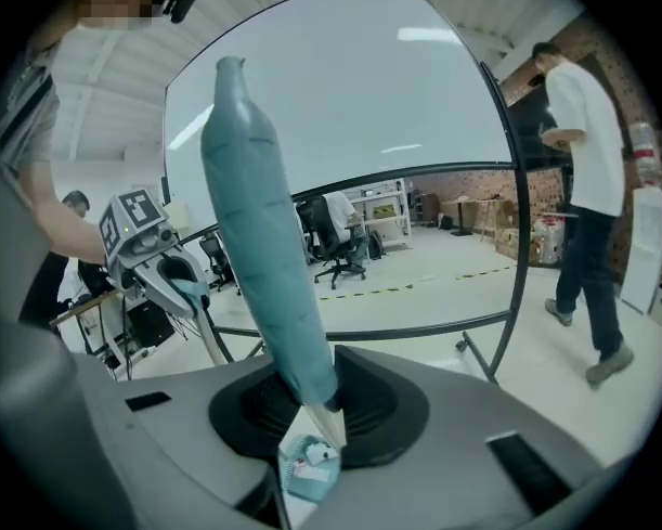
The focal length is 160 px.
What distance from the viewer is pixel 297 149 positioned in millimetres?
352

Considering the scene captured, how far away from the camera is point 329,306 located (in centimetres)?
147.5

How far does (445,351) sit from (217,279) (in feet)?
12.214

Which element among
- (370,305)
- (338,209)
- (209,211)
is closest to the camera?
(209,211)

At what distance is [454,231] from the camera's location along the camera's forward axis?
10.593 ft

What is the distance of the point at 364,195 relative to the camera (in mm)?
2902

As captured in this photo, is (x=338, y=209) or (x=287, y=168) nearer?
(x=287, y=168)

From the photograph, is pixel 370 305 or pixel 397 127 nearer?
pixel 397 127

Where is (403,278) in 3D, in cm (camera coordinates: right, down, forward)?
(78.5, 14.0, 169.5)

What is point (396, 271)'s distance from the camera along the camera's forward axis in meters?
1.911

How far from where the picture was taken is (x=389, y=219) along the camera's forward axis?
2749mm

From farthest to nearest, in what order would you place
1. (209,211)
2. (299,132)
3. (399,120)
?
1. (209,211)
2. (299,132)
3. (399,120)

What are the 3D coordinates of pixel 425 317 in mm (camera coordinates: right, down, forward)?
(654, 358, 1026)

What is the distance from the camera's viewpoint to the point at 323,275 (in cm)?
232.4

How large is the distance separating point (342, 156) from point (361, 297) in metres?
1.314

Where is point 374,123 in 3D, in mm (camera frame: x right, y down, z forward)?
(103, -325, 301)

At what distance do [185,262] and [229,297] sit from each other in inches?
98.16

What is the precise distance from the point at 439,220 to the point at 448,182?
1.057 m

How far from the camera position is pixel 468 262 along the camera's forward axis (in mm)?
1646

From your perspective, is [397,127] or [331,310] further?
[331,310]

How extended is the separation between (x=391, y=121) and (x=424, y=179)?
4618 mm

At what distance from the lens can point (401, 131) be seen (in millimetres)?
296

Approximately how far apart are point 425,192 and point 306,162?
4.754 metres
